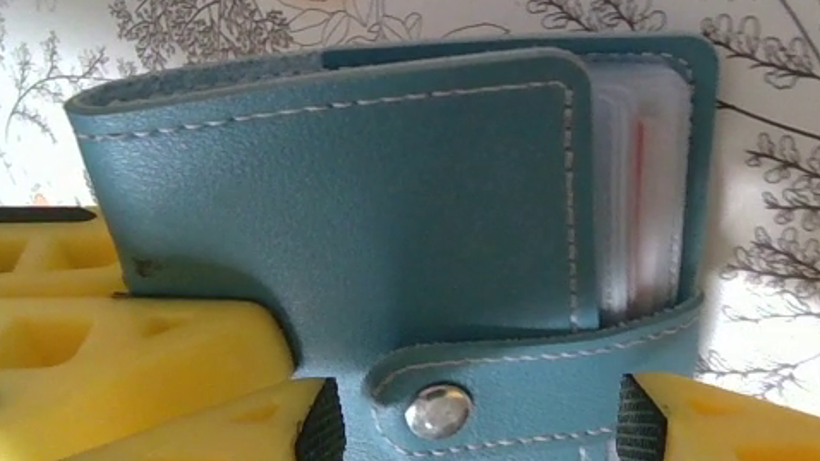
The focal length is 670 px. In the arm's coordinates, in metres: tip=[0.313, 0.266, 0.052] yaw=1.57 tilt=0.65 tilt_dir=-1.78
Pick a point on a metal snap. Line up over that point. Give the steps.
Metal snap: pixel (438, 412)
Where the gripper would land: (491, 396)
Error right in the picture ≈ -0.006 m
Error up in the picture ≈ -0.003 m
Picture right, in the arm's axes = (cos(yaw), sin(yaw)) = (cos(1.57), sin(1.57)) = (0.001, 1.000)
Picture up, in the arm's axes = (-sin(yaw), cos(yaw)) = (-1.000, 0.001)
Move = error right × picture right + error up × picture up = -0.006 × (0.001, 1.000) + (-0.003) × (-1.000, 0.001) = (0.003, -0.006) m
Goal = tip + move = (0.313, 0.266) + (0.003, -0.006) = (0.316, 0.260) m
Distance to move = √(0.003² + (-0.006)²) = 0.007 m
Lined up before moving (within 0.02 m)? 0.007 < 0.02, so yes
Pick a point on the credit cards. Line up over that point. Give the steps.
Credit cards: pixel (640, 189)
Where the gripper would land: (491, 396)
Error right in the picture ≈ 0.013 m
Error up in the picture ≈ 0.028 m
Picture right, in the arm's axes = (cos(yaw), sin(yaw)) = (cos(1.57), sin(1.57)) = (0.001, 1.000)
Picture up, in the arm's axes = (-sin(yaw), cos(yaw)) = (-1.000, 0.001)
Move = error right × picture right + error up × picture up = 0.013 × (0.001, 1.000) + 0.028 × (-1.000, 0.001) = (-0.028, 0.013) m
Goal = tip + move = (0.313, 0.266) + (-0.028, 0.013) = (0.285, 0.279) m
Distance to move = √((-0.028)² + 0.013²) = 0.031 m
Lined up before moving (within 0.02 m)? 0.031 ≥ 0.02, so no
